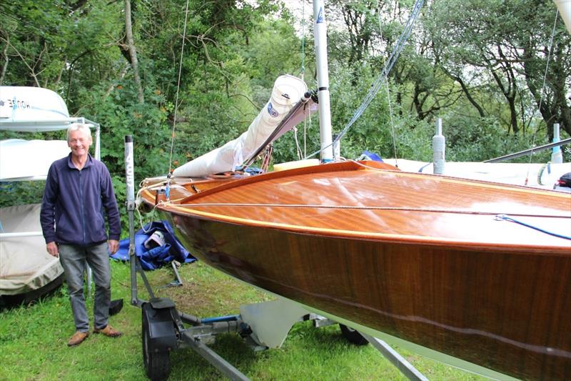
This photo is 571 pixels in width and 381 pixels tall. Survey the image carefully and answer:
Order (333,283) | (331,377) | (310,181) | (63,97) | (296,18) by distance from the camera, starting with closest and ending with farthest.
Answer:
(333,283) < (310,181) < (331,377) < (63,97) < (296,18)

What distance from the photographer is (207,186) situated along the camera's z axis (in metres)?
3.40

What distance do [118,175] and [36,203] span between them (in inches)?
46.5

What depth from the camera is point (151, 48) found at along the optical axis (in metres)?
7.47

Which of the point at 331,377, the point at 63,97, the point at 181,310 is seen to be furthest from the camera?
the point at 63,97

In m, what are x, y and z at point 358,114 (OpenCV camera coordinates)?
(0.58, -0.60, 3.53)

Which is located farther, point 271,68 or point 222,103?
point 271,68

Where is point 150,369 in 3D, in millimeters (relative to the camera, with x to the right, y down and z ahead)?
(-772, 1019, 2541)

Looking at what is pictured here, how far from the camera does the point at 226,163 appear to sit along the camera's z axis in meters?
3.46

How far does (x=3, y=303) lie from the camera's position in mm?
3537

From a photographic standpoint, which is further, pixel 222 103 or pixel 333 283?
pixel 222 103

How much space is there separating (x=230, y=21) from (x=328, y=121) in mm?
5482

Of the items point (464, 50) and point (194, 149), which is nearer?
point (194, 149)

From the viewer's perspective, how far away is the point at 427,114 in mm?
14172

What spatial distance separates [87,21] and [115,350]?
4795mm

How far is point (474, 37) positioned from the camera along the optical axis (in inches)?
429

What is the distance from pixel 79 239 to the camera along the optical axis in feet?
9.68

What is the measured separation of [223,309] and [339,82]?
235 inches

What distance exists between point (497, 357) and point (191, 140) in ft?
25.0

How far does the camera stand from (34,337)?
10.5 ft

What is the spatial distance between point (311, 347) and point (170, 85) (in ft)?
18.3

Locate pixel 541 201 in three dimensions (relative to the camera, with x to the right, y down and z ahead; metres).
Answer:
(0.92, 0.04, 1.59)

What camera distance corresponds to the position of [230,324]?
2717 mm
